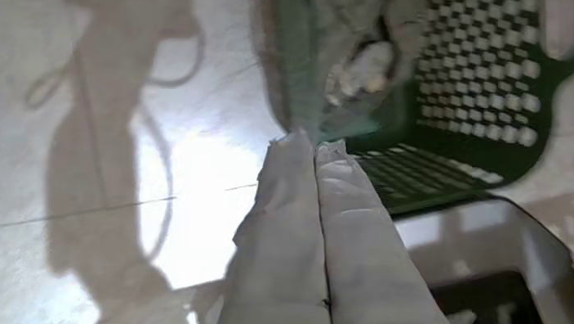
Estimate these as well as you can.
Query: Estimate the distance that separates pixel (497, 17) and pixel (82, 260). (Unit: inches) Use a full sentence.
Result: The estimated distance from pixel (82, 260) to pixel (497, 17) is 27.8 in.
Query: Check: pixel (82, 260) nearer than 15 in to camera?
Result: nope
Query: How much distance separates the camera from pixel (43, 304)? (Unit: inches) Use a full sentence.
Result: Relative to the camera, pixel (43, 304) sits at a depth of 33.3 in.
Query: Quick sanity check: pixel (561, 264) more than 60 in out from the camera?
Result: nope
